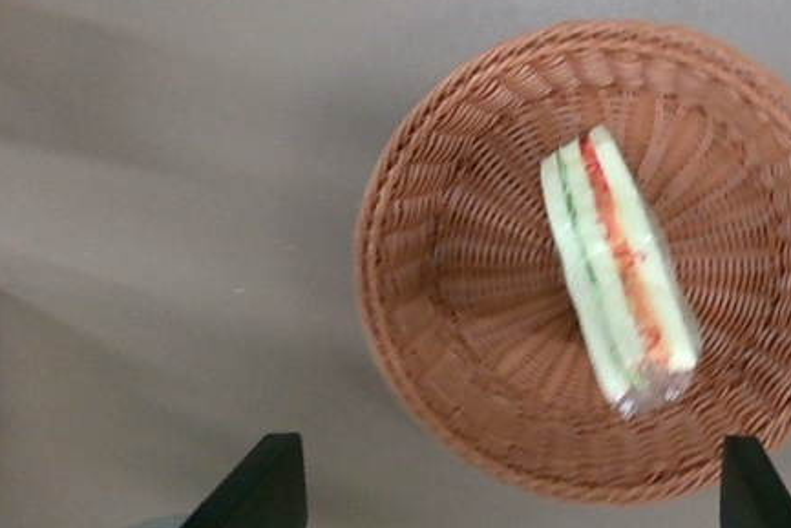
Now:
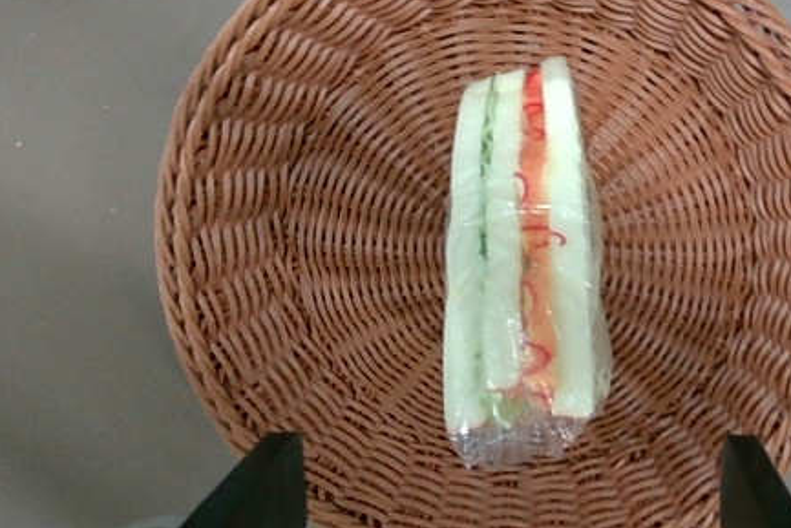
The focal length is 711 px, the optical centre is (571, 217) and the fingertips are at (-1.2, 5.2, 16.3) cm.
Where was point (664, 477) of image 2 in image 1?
[759, 392]
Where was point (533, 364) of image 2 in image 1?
[649, 344]
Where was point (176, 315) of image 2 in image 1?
[392, 376]
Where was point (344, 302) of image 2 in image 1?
[494, 336]
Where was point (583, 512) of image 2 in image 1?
[707, 433]
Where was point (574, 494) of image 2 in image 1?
[697, 422]
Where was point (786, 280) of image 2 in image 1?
out of view
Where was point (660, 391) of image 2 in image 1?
[738, 332]
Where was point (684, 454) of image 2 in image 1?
[768, 371]
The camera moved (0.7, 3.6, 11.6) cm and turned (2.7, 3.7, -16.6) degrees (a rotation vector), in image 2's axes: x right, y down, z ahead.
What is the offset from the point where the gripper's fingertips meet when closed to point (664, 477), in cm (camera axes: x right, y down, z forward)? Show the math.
Match in image 1: (759, 392)
Lens distortion: small
Without the rotation = (759, 392) rotated by (-2.7, -3.7, 16.6) degrees = (651, 465)
Shift in x = 651 - 664 = -13 px
Pixels from centre = 651 - 571 = 80 px
Depth = (focal length * move right - pixels from centre * move ahead) / shift = (711 * 0.7 - 80 * 11.6) / (-13) = (497.7 - 928) / (-13) = -430.3 / (-13) = 33.1 cm
Right of the camera = (x - centre x) * depth / focal length = (664 - 571) * 33.1 / 711 = 4.3 cm
Down from the camera = (y - centre y) * depth / focal length = (477 - 217) * 33.1 / 711 = 12.1 cm
From the fingertips = (right, down, depth) - fingertips = (4.3, 12.1, 33.1) - (-1.2, 5.2, 16.3) = (5.5, 6.9, 16.8) cm
Between the fingers? no
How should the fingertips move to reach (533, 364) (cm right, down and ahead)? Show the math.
Match in image 1: (649, 344)
Lens distortion: small, but the point shifts too little to triangulate reliably
Depth by eye ≈ 22.4 cm
Right of the camera = (x - centre x) * depth / focal length = (533 - 571) * 22.4 / 711 = -1.2 cm
Down from the camera = (y - centre y) * depth / focal length = (364 - 217) * 22.4 / 711 = 4.6 cm
From the fingertips = (right, down, depth) - fingertips = (-1.2, 4.6, 22.4) - (-1.2, 5.2, 16.3) = (0.0, -0.6, 6.1) cm
Between the fingers? no
